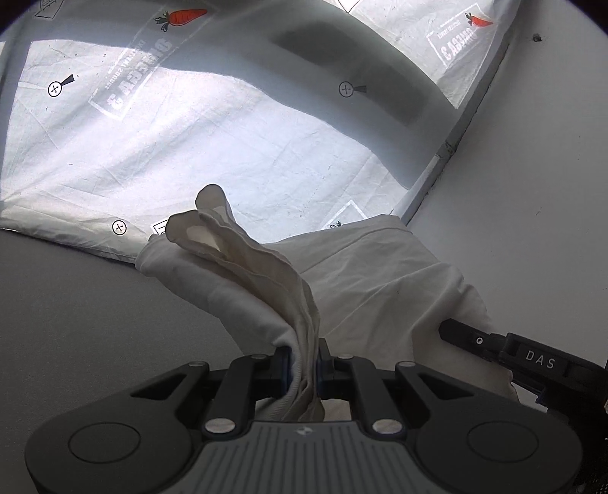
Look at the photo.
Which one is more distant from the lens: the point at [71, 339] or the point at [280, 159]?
The point at [280, 159]

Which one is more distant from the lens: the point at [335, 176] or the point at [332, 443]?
The point at [335, 176]

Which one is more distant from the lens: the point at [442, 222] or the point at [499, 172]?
The point at [442, 222]

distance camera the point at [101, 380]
25.4 centimeters

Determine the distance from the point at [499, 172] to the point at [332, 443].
54.1 centimeters

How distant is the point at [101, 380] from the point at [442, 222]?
61.0 centimeters

